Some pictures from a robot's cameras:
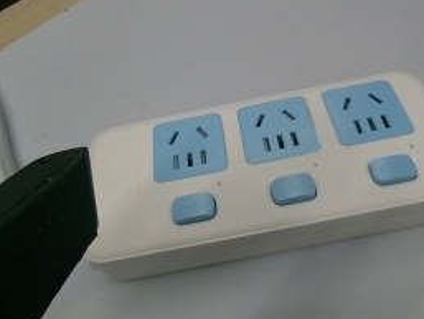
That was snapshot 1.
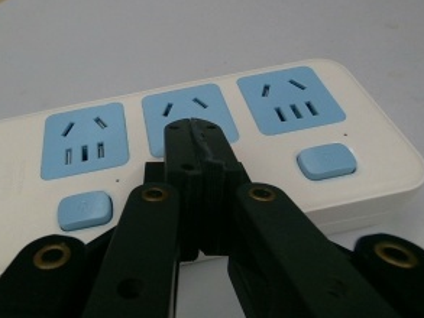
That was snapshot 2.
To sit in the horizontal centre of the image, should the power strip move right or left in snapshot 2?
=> right
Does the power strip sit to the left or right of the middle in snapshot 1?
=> right
